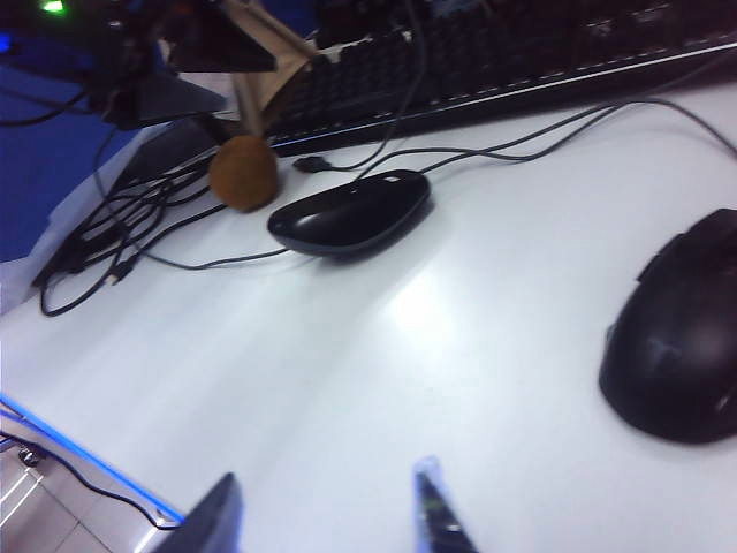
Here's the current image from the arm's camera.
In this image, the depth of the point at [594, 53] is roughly 363 millimetres.
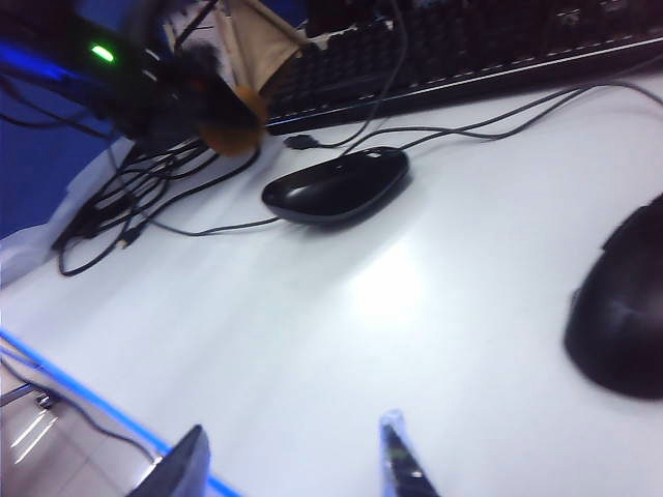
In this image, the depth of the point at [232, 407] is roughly 270 millimetres.
